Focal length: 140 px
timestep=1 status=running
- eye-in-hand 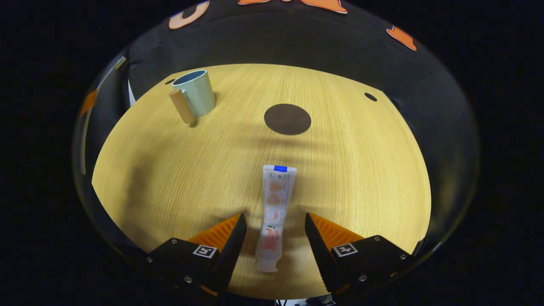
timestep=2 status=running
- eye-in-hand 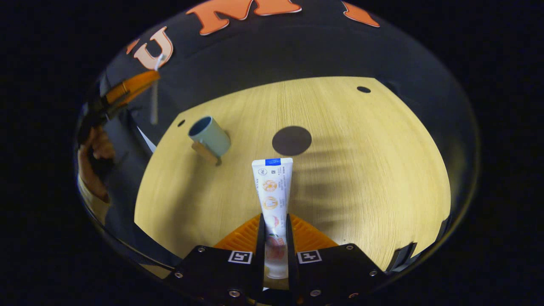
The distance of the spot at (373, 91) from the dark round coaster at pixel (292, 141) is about 40.8cm.
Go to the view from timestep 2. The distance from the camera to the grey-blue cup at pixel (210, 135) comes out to 27.2cm.
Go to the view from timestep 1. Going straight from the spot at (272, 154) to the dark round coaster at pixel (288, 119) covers 9.1cm.
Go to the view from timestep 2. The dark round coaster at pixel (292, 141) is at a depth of 30.1cm.
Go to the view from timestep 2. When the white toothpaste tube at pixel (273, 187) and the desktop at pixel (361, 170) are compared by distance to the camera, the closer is the white toothpaste tube.
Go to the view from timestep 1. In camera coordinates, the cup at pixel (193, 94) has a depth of 18.6cm.
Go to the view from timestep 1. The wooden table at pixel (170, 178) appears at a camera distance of 16.6cm.
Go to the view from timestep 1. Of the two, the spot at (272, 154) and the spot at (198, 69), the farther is the spot at (198, 69).
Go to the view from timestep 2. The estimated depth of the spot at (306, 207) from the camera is 20.8cm.
